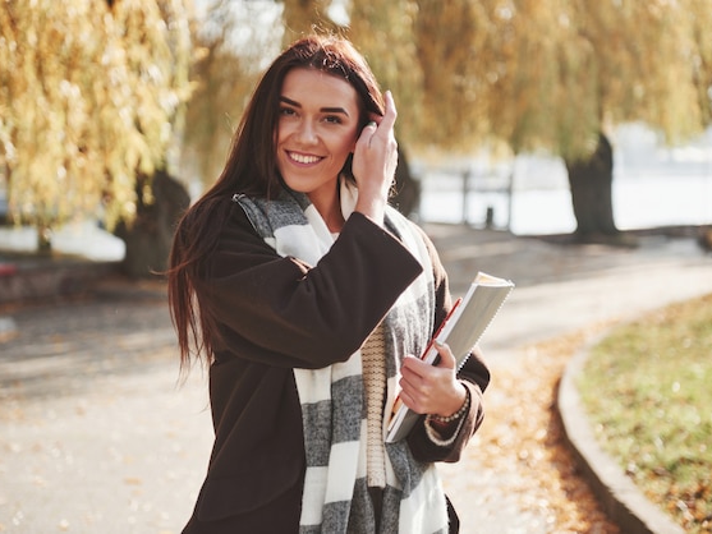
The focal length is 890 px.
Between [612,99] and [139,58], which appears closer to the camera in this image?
[139,58]

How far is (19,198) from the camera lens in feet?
24.9

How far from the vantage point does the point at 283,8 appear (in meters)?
11.9

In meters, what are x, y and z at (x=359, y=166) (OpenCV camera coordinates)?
(0.01, -0.21, 1.82)

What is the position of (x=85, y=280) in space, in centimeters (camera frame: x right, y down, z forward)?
(-434, 22, 1423)

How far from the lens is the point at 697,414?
5.61 m

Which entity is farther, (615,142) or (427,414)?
(615,142)

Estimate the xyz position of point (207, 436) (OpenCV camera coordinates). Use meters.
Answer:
(-1.07, 1.22, 6.40)

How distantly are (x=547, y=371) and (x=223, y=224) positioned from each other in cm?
720

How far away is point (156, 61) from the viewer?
6730 millimetres

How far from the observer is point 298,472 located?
1757 mm

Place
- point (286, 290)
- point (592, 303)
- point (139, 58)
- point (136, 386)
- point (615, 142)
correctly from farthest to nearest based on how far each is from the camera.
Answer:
point (615, 142) → point (592, 303) → point (136, 386) → point (139, 58) → point (286, 290)

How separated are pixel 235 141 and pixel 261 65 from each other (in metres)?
10.8

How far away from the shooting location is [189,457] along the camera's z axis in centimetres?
590

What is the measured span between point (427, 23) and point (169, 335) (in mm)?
6514

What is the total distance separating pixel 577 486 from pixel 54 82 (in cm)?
428

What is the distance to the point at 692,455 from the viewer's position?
4.90 meters

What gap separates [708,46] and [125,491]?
15558 mm

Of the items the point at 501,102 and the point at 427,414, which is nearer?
the point at 427,414

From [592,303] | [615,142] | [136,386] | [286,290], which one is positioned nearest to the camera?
[286,290]

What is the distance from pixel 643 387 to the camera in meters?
6.63

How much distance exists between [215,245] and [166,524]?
3372 mm

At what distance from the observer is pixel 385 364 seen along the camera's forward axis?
1.86 metres
